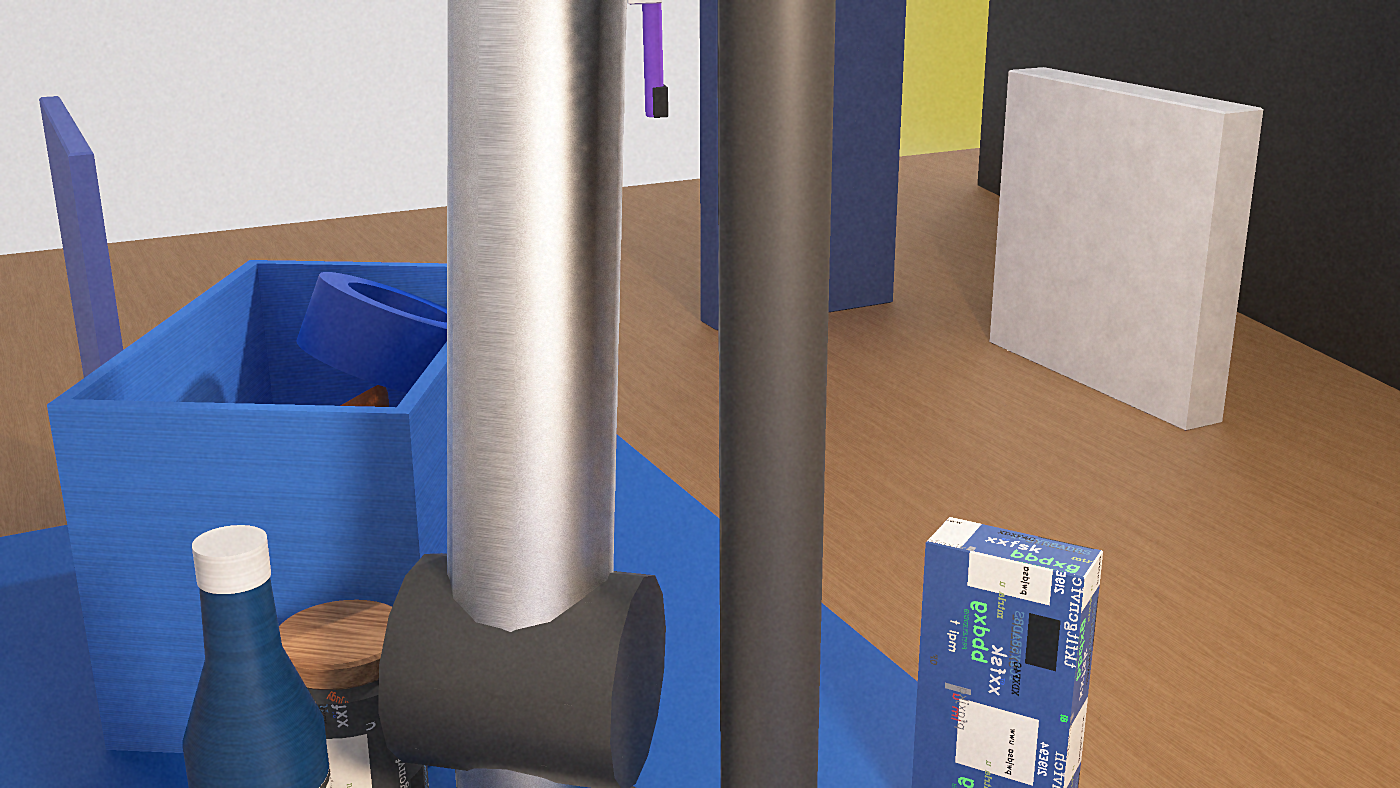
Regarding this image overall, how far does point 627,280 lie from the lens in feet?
14.73

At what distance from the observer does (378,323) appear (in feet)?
3.07

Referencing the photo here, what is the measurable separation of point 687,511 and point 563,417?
54.5 cm

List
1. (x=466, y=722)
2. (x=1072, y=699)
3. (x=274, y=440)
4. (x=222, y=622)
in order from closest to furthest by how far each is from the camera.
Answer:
(x=222, y=622)
(x=466, y=722)
(x=1072, y=699)
(x=274, y=440)

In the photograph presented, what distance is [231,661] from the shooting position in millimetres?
607

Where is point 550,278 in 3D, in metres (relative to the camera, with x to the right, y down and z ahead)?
(-0.064, -0.050, 0.623)

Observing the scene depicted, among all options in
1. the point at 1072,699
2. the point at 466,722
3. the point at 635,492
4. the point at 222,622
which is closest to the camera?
the point at 222,622

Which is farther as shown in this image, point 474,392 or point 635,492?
point 635,492

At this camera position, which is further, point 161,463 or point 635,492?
point 635,492

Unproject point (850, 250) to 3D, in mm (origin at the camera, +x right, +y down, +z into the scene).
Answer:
(429, -409, 4132)

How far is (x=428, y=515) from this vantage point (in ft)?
2.68

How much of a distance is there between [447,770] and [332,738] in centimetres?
11.8

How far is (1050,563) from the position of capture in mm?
718

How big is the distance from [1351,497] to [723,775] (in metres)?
2.72

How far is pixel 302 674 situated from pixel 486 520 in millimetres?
162

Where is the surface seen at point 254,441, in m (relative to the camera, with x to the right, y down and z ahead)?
(-0.241, 0.026, 0.784)

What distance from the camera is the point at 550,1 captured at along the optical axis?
0.60 meters

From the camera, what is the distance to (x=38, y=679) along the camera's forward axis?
93.7 centimetres

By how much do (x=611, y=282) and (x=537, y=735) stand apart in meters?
0.20

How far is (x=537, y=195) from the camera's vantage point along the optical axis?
616 mm

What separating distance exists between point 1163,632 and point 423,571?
201.8 centimetres

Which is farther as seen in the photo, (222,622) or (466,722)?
(466,722)

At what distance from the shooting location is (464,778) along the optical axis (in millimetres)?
690
